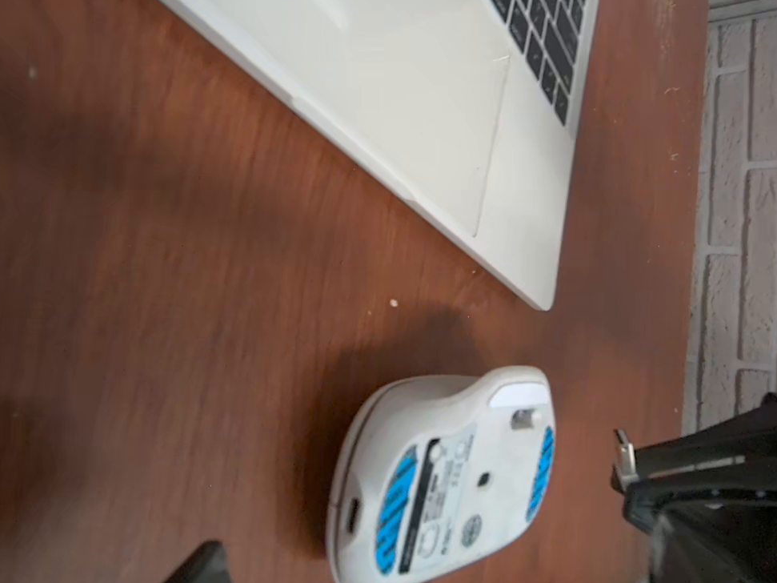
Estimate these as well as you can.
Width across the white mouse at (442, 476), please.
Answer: Around 6 centimeters across.
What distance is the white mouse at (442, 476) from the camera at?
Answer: That's 16 centimeters.
